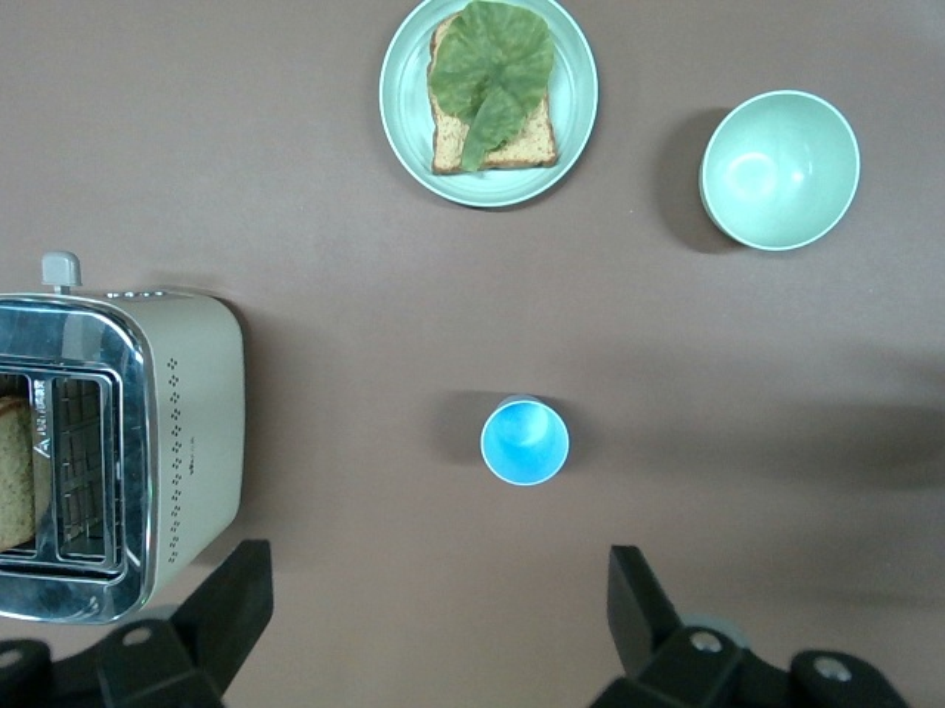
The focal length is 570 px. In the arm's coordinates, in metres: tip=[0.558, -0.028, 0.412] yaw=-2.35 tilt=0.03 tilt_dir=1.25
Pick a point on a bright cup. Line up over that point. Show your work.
Bright cup: pixel (523, 443)
Spot straight below the gripper: (477, 380)
Offset right in the image ~ 0.046 m
Offset up in the image ~ -0.065 m
Image right, in the arm's axes = (cos(yaw), sin(yaw)) = (cos(-2.35), sin(-2.35)) = (-0.703, -0.711)
Image up, in the arm's axes = (-sin(yaw), cos(yaw)) = (0.711, -0.703)
Move = offset right * image right + offset up * image up = 0.046 * (-0.703, -0.711) + (-0.065) * (0.711, -0.703) = (-0.079, 0.013) m
New position = tip + move = (0.558, -0.028) + (-0.079, 0.013) = (0.479, -0.015) m
Distance to move = sqrt((-0.079)**2 + 0.013**2) = 0.080 m
Already lined up (within 0.02 m)? 0.080 >= 0.02, so no
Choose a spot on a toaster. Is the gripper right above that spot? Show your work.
Toaster: pixel (126, 384)
Spot straight below the gripper: (477, 380)
Offset right in the image ~ -0.245 m
Offset up in the image ~ 0.026 m
Image right, in the arm's axes = (cos(yaw), sin(yaw)) = (cos(-2.35), sin(-2.35)) = (-0.703, -0.711)
Image up, in the arm's axes = (-sin(yaw), cos(yaw)) = (0.711, -0.703)
Move = offset right * image right + offset up * image up = -0.245 * (-0.703, -0.711) + 0.026 * (0.711, -0.703) = (0.191, 0.156) m
New position = tip + move = (0.558, -0.028) + (0.191, 0.156) = (0.749, 0.128) m
Distance to move = sqrt(0.191**2 + 0.156**2) = 0.247 m
Lined up (within 0.02 m)? 0.247 >= 0.02, so no
